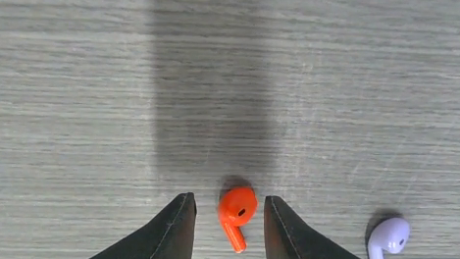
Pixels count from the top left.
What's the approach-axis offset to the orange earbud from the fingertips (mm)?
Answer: 6mm
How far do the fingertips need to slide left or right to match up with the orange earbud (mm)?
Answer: right 4mm
